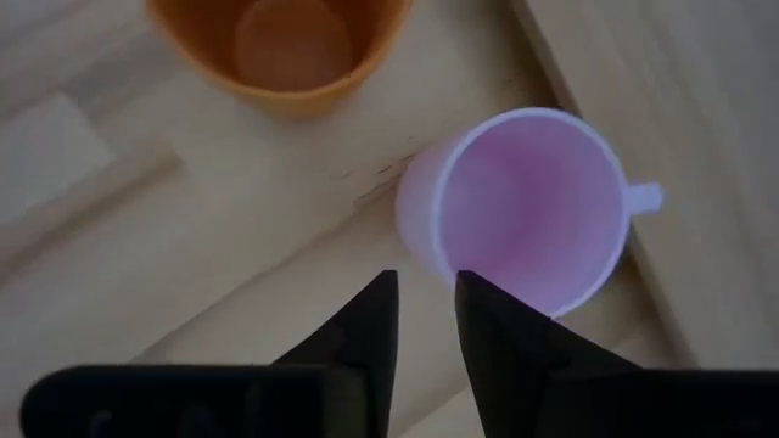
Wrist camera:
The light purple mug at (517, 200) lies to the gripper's right.
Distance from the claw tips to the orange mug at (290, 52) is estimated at 17 centimeters.
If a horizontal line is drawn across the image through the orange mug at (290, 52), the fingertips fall below it.
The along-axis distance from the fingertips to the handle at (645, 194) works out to 12 centimeters.
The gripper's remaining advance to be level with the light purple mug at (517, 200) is 14 centimeters.
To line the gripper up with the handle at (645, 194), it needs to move 14 centimeters to the right.
